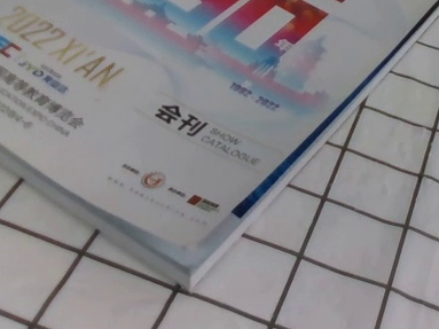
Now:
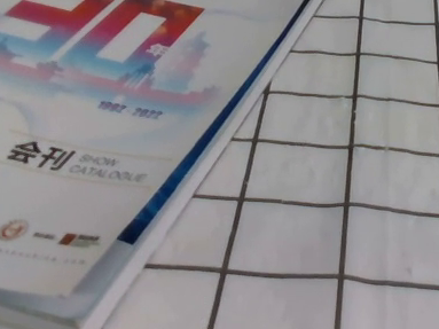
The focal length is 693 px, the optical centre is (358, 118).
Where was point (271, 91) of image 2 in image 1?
[366, 105]
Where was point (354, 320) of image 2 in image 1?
[391, 325]
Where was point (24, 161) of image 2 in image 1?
[167, 121]
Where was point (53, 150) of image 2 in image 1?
[190, 118]
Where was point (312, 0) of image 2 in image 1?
[420, 28]
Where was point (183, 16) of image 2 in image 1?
[310, 17]
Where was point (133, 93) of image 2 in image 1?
[259, 81]
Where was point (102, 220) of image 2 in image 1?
[222, 191]
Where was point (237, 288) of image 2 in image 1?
[308, 273]
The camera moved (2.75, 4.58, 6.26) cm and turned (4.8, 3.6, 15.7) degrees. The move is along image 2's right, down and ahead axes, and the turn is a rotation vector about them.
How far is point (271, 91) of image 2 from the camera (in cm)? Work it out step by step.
Same point in image 1: (366, 105)
Lens distortion: small
With the camera's turn undone = (366, 105) rotated by (-4.8, -3.6, -15.7) degrees = (327, 167)
Parallax in y = 167 - 91 = 76 px
Pixels from centre = 167 - 118 = 49 px
Depth = (focal length · move down - pixels from centre · move ahead) / parallax = (693 · 4.58 - 49 · 6.26) / 76 = (3173.94 - 306.74) / 76 = 2867.2 / 76 = 37.7 cm
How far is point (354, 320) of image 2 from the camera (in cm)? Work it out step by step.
Same point in image 1: (391, 325)
Lens distortion: small
With the camera's turn undone = (391, 325) rotated by (-4.8, -3.6, -15.7) degrees = (412, 377)
Parallax in x = 412 - 354 = 58 px
Pixels from centre = 412 - 358 = 54 px
Depth = (focal length · move right - pixels from centre · move ahead) / parallax = (693 · 2.75 - 54 · 6.26) / 58 = (1905.75 - 338.04) / 58 = 1567.71 / 58 = 27.0 cm
